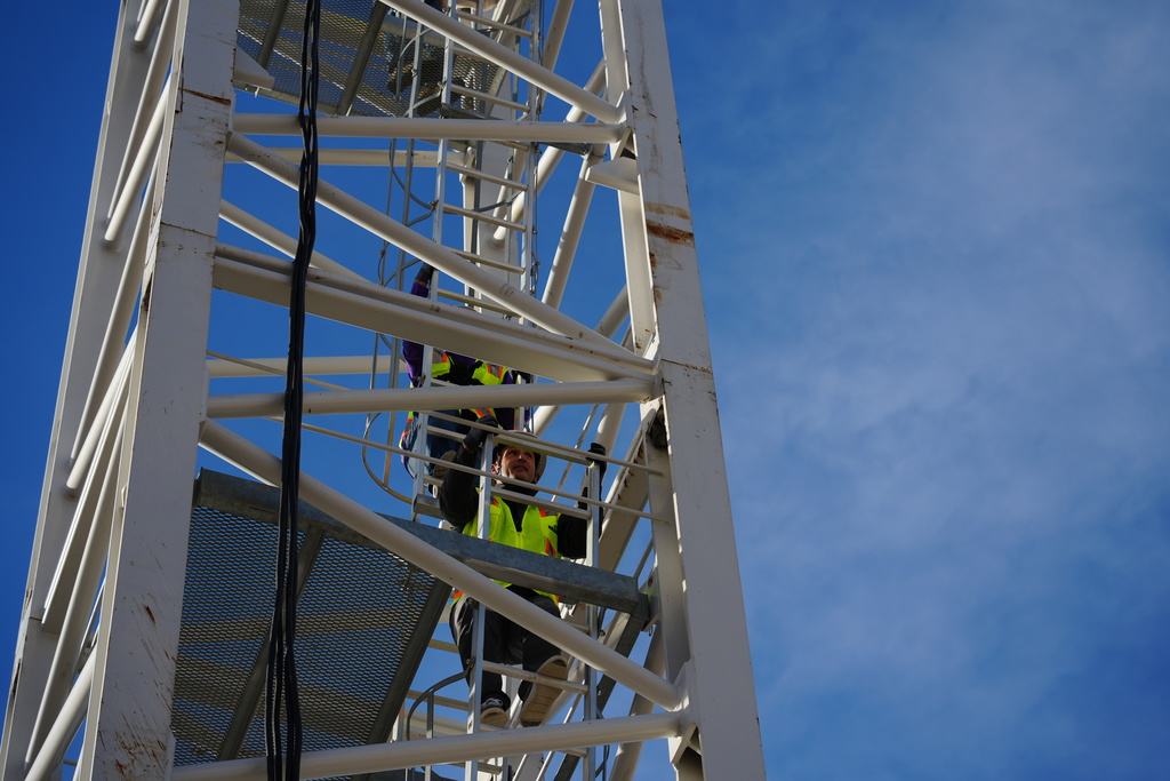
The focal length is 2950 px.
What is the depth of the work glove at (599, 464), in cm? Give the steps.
Edge pixels: (596, 442), (600, 482)
Actual size ~ 15.8 cm
Size in the image = sqrt((600 - 596)**2 + (482 - 442)**2) = 40 px
Distance from the camera = focal length * actual size / size in the image = 2950 * 15.8 / 40 = 1165.2 cm
